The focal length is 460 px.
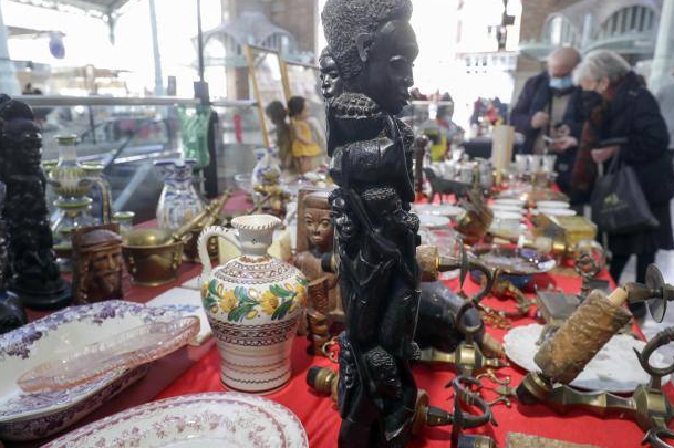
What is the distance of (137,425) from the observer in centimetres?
76

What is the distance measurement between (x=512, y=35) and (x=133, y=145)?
31.9ft

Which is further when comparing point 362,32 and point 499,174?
point 499,174

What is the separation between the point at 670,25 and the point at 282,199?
26.2 ft

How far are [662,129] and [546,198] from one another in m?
0.65

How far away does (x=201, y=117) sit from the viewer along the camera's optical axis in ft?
7.88

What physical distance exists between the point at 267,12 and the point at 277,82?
31.5ft

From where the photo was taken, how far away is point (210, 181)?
2.50 m

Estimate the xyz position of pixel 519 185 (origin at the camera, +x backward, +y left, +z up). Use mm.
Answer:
(-3057, -1189, 252)

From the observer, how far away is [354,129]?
0.66 meters

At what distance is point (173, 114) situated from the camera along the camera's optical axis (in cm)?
320

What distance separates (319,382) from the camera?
0.92 meters

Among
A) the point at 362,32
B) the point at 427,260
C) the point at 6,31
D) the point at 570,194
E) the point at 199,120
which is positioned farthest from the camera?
the point at 6,31

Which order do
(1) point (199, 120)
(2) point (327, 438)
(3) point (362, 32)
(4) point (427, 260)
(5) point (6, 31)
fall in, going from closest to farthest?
1. (3) point (362, 32)
2. (2) point (327, 438)
3. (4) point (427, 260)
4. (1) point (199, 120)
5. (5) point (6, 31)

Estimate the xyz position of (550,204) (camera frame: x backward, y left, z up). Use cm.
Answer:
(-243, -111, 10)

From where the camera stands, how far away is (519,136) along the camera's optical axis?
3.82 m

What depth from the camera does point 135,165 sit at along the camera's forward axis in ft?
8.64

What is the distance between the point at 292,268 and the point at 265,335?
15 cm

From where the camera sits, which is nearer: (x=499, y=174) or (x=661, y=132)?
(x=661, y=132)

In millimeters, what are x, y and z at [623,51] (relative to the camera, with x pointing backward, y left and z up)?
(-9441, -5712, 3441)

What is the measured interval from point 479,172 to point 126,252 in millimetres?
1970

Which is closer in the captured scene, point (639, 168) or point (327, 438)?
point (327, 438)

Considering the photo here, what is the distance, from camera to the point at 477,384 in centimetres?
89
